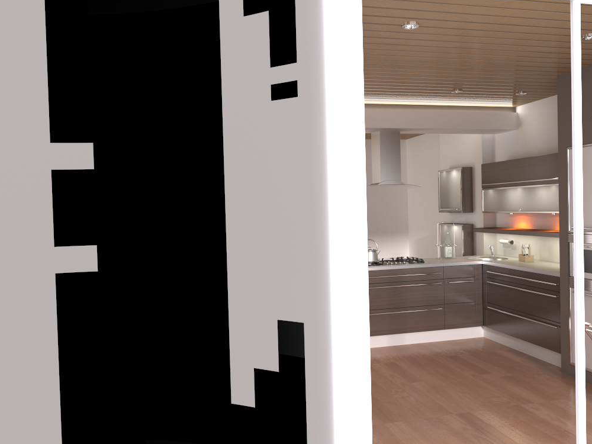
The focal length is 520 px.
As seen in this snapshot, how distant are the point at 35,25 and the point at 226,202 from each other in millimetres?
882

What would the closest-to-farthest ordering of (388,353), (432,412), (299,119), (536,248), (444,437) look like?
(299,119), (444,437), (432,412), (388,353), (536,248)

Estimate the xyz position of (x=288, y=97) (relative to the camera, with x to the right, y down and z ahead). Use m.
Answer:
(-0.03, -0.48, 2.01)

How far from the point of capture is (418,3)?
293 centimetres

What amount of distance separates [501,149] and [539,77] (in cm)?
185

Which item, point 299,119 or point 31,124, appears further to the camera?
point 299,119

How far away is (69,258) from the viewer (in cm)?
183

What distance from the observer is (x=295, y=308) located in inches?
79.9

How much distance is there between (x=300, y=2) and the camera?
6.59ft

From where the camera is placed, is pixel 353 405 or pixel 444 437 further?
pixel 444 437

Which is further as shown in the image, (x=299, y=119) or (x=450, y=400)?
(x=450, y=400)

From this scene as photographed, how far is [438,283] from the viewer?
5.88 metres

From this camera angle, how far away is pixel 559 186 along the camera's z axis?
4763 millimetres

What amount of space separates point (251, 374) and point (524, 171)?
15.2ft

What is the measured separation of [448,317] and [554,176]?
1897 millimetres

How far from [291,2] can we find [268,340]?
129 cm

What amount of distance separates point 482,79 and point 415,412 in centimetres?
298

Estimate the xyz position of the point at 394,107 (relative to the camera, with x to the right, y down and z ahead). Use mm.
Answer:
(1101, -1279, 5860)

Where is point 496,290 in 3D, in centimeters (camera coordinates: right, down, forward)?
(222, 75, 579)

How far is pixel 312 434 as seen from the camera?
2057 millimetres

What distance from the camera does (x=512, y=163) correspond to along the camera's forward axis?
5832mm

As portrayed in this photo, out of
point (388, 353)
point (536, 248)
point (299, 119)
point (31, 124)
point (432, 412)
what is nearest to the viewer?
point (31, 124)

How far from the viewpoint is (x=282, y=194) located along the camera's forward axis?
2.01 meters
